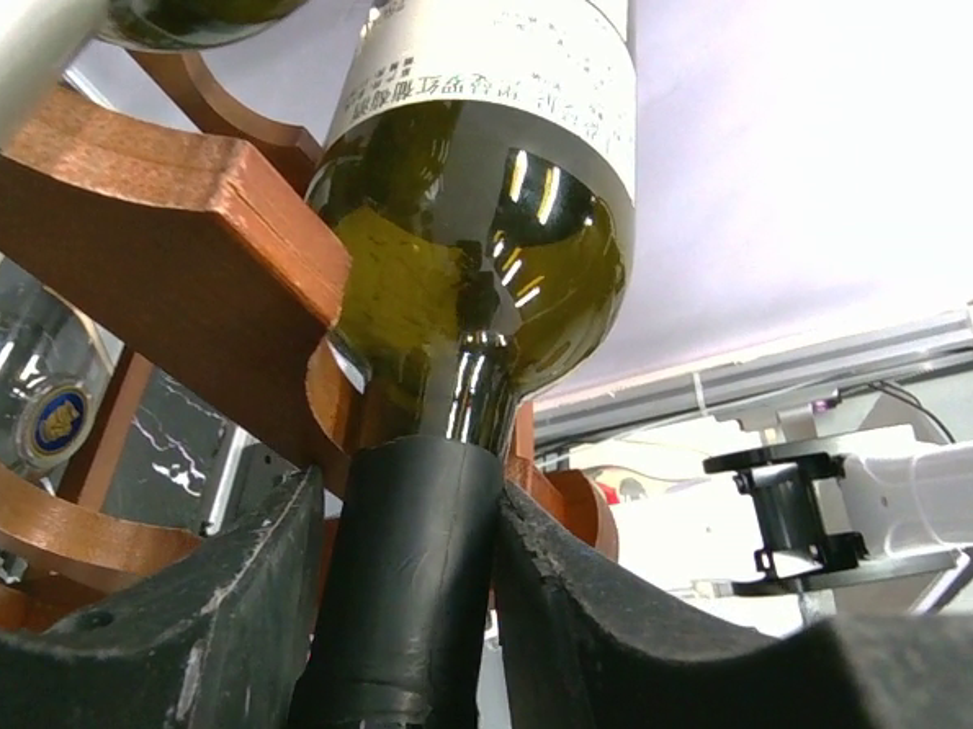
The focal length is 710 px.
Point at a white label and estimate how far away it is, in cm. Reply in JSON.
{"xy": [532, 56], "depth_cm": 13.4}
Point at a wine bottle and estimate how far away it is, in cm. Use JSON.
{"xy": [473, 183], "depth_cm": 12.7}
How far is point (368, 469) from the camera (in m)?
0.119
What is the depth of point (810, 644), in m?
0.033
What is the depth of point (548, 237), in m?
0.130
